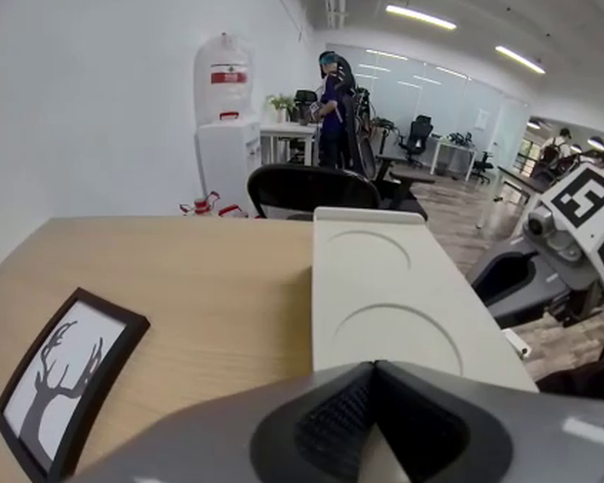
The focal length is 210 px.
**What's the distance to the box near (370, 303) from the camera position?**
The camera is 13.7 cm from the box near (370, 303).

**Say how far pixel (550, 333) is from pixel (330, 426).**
I get 192.0 cm.

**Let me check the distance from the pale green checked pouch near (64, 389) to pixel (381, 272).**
This photo doesn't show any pale green checked pouch.

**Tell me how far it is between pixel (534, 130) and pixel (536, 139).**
Somewhere around 21.9 cm.

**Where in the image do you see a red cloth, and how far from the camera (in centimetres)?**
I can't answer that: there isn't a red cloth in the photo.

